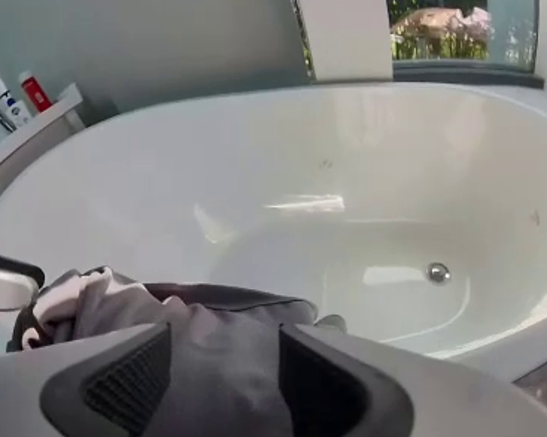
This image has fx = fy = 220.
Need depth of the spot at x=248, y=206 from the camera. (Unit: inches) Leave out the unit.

30.2

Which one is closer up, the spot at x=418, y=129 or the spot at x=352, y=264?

spot at x=418, y=129

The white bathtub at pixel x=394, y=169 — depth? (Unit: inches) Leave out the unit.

23.8

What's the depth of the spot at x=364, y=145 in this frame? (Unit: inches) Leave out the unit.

23.0

